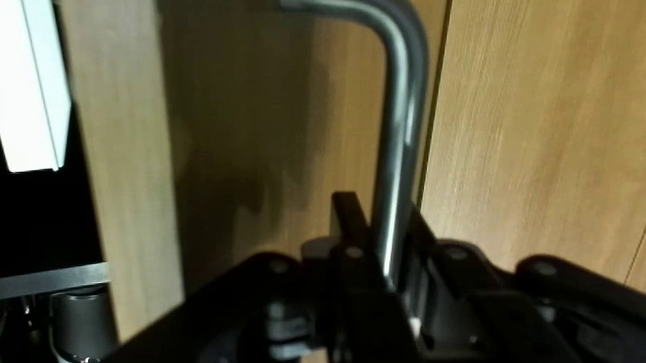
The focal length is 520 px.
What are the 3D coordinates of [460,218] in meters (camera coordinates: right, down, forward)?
(0.152, 0.041, 0.600)

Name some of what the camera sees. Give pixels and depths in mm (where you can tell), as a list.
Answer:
- cabinet door (266, 150)
- dark container (84, 321): 544 mm
- white box (12, 57): 406 mm

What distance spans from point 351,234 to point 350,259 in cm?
1.8

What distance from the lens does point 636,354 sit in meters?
0.11

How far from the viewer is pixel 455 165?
562 millimetres

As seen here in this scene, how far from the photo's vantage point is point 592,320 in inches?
4.44

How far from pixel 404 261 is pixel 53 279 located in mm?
444

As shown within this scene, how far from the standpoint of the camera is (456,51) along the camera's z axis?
19.65 inches

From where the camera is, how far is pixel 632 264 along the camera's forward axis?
739 mm

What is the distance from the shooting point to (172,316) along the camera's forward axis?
0.10 meters

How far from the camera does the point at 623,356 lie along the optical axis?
0.358ft

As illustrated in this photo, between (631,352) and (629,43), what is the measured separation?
550 mm

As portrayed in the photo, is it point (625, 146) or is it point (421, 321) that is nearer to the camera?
point (421, 321)

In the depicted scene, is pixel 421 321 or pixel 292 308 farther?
pixel 421 321

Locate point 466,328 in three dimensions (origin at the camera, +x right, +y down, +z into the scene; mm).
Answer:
(28, 29, 107)

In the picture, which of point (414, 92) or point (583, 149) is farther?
point (583, 149)

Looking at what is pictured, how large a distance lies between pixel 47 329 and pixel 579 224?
645 millimetres

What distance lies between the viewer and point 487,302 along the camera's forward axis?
103 millimetres
